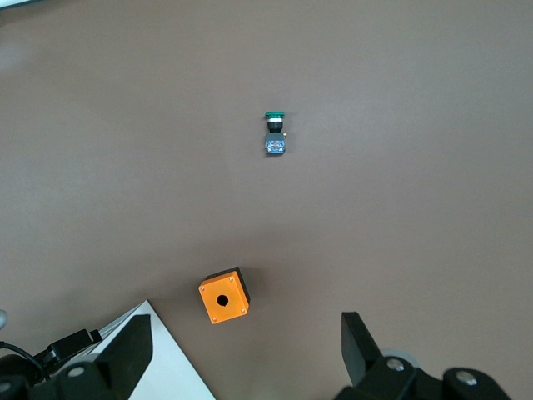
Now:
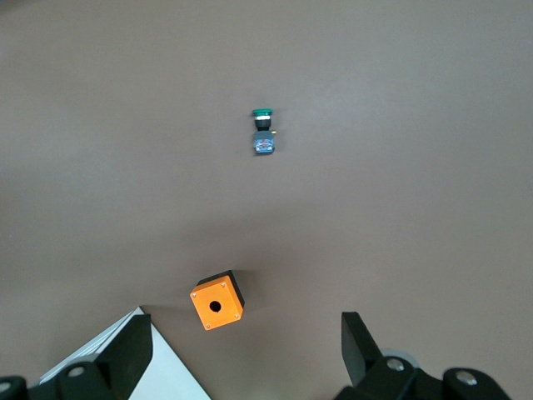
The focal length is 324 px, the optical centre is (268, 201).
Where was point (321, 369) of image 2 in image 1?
[323, 369]
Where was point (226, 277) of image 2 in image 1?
[234, 273]
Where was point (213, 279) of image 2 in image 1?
[221, 274]
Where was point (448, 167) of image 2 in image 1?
[450, 173]
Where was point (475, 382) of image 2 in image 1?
on the gripper
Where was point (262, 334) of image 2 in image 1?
[266, 331]
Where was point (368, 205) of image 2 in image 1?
[373, 207]
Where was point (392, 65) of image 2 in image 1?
[399, 75]
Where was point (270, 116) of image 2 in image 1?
[282, 119]
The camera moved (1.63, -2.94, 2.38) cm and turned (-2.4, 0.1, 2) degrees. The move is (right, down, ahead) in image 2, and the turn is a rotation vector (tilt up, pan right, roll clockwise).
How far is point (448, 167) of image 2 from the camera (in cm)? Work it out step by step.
In image 1: (450, 173)
Lens distortion: small
Without the rotation = (450, 173) rotated by (2.4, -0.1, -2) degrees = (449, 153)
Parallax in y = 153 - 167 = -14 px
Pixels from centre = 153 - 201 = -48 px
Depth = (focal length · move down - pixels from centre · move ahead) / parallax = (324 · (-2.94) - (-48) · 2.38) / (-14) = (-952.56 - (-114.24)) / (-14) = -838.32 / (-14) = 59.9 cm
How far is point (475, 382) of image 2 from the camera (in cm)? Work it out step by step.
In image 1: it moves with the camera, so can't triangulate
Depth by eye ≈ 9.3 cm
